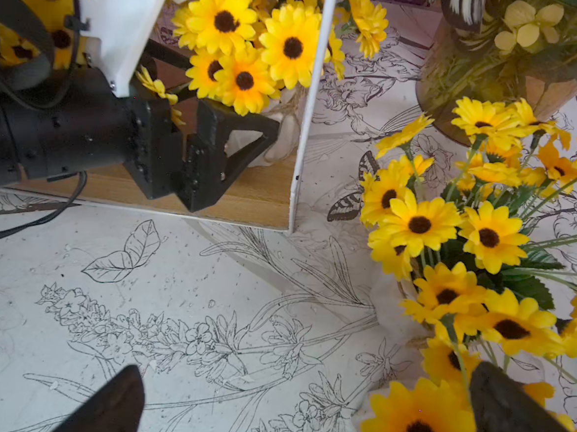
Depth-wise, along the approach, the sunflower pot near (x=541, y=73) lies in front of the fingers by 23.9 centimetres.
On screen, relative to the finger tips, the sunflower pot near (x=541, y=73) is higher.
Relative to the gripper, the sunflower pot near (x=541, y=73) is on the right.
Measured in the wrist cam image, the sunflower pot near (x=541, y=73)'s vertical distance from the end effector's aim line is 4.7 centimetres up.
